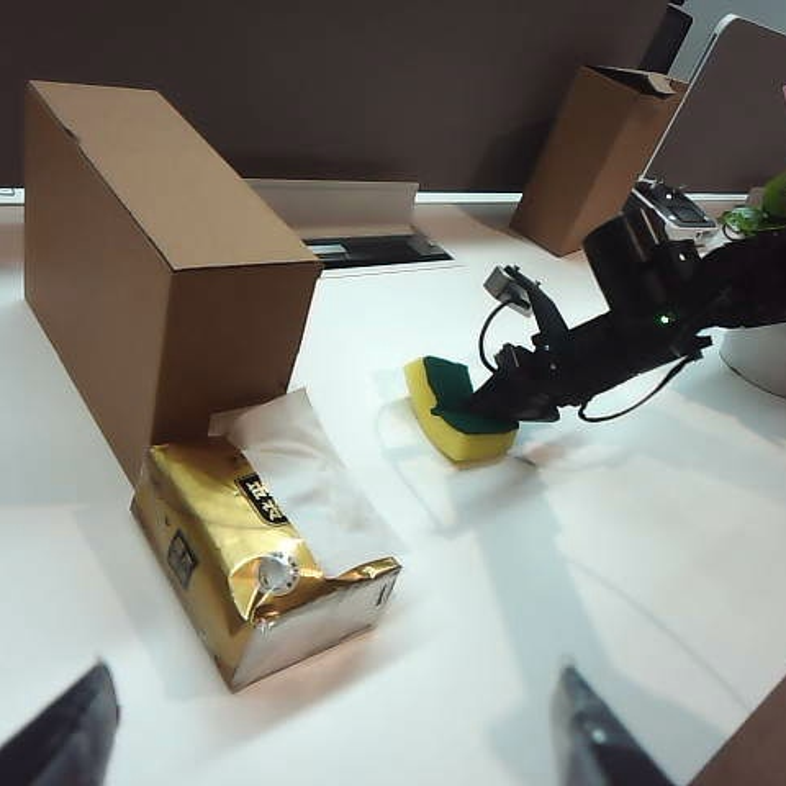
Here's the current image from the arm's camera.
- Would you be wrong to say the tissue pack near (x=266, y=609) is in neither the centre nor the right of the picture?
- No
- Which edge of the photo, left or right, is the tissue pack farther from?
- Right
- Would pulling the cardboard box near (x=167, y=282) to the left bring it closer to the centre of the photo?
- No
